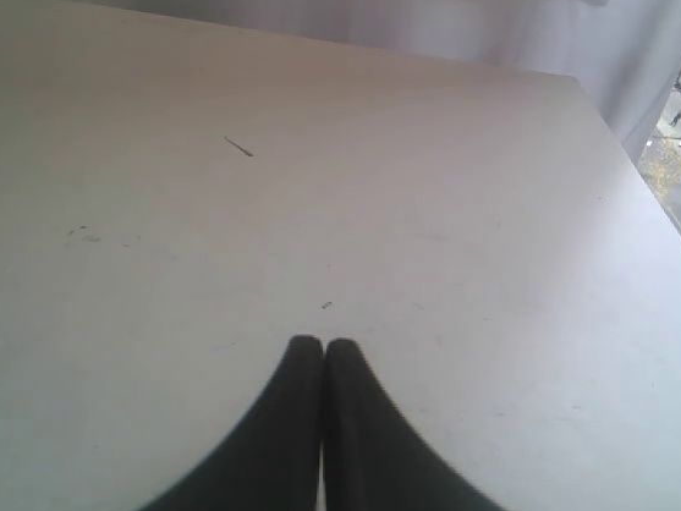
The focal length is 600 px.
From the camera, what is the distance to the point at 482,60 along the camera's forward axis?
67.0cm

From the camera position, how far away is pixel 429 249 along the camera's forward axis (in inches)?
15.16

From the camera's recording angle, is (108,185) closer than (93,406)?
No

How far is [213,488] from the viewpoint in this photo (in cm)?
6.9

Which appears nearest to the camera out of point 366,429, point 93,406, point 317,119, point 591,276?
point 366,429

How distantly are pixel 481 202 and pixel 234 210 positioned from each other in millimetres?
176

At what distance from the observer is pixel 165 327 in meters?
0.310

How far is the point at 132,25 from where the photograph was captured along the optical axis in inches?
24.00

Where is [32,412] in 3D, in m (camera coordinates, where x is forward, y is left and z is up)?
(0.266, 0.134, -0.068)

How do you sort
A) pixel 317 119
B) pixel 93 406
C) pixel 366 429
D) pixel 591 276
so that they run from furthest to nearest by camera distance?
pixel 317 119 → pixel 591 276 → pixel 93 406 → pixel 366 429

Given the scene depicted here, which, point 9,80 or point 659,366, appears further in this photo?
point 9,80

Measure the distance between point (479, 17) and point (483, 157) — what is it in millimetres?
239

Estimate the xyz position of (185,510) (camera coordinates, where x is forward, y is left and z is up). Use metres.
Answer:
(0.064, 0.016, -0.026)

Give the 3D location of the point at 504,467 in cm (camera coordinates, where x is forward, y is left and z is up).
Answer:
(27.4, -7.1, -9.2)

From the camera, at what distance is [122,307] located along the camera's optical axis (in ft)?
1.037

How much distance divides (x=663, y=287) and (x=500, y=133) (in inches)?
7.66

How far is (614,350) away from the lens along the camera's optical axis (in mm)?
336

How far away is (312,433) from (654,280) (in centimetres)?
36.0

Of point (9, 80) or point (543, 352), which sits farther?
point (9, 80)

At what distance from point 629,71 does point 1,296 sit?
25.36 inches

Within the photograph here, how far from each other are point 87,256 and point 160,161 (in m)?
0.106

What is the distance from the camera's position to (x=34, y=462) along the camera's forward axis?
249 millimetres

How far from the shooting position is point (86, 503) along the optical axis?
24.0cm
